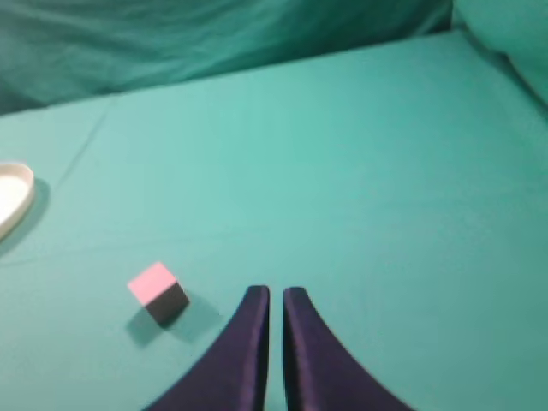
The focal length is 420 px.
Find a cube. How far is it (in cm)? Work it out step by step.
Location: (157, 288)
Edge pixels: (143, 272), (177, 315)
Apparent span = √((177 - 143)² + (315 - 272)²) = 55 px
Real span ≈ 4.4 cm
Depth = focal length × real span / apparent span = 420 × 4.4 / 55 = 33.6 cm
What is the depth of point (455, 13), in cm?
58.7
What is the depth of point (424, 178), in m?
0.386
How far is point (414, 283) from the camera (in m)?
0.310
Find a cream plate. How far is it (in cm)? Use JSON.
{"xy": [15, 175], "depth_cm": 54.2}
